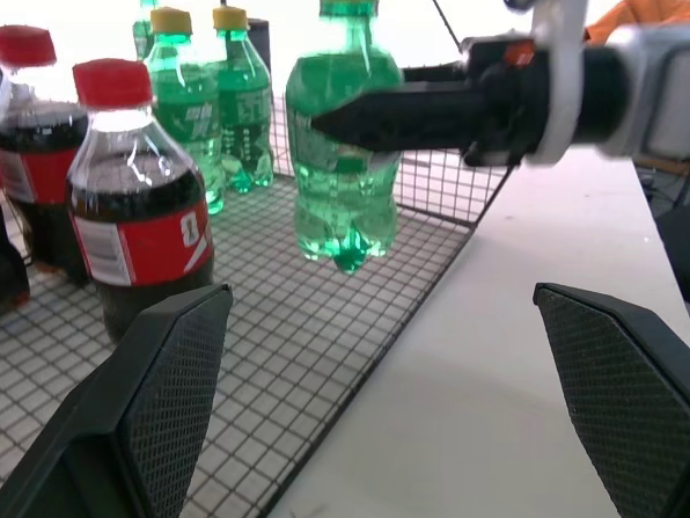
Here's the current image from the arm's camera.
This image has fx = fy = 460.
The bottle at 345,148 is how far from the camera?
23.0cm
Need depth of pixel 573,417 from the camera.
8.9cm
What's nearer the camera in this picture, pixel 119,179 or pixel 375,157?
Pixel 119,179
What distance is pixel 587,188 from the camera at?
49.1cm
Guess how far pixel 362,85 is from the lens.
22.2cm
30cm: is pixel 354,70 farther than that from the camera?
No
